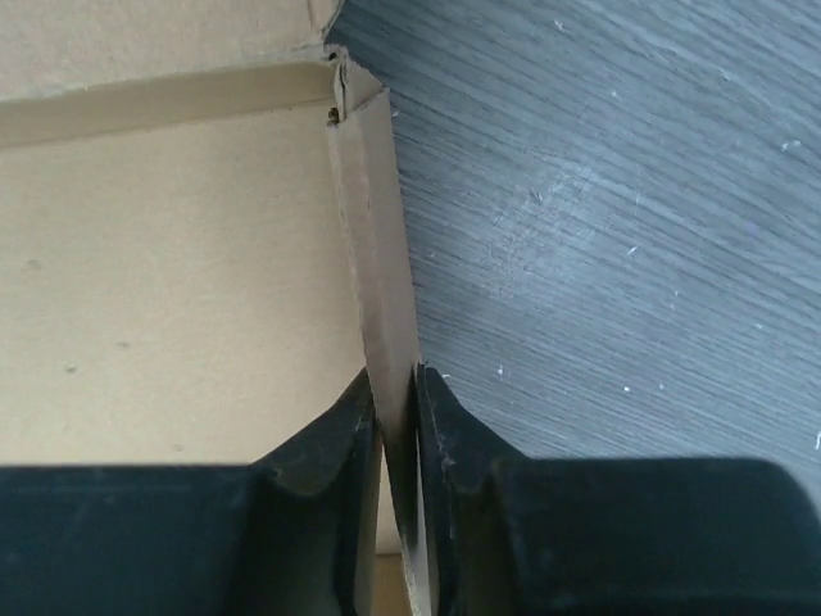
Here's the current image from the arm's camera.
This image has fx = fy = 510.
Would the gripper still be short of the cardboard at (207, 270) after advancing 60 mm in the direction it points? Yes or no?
No

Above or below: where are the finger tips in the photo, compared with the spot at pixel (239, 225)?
The finger tips appear below the spot at pixel (239, 225) in the photo.

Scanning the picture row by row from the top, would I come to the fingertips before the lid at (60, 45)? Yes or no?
No.

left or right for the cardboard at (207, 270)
For the cardboard at (207, 270), it's left.

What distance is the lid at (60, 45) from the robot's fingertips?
106 mm.

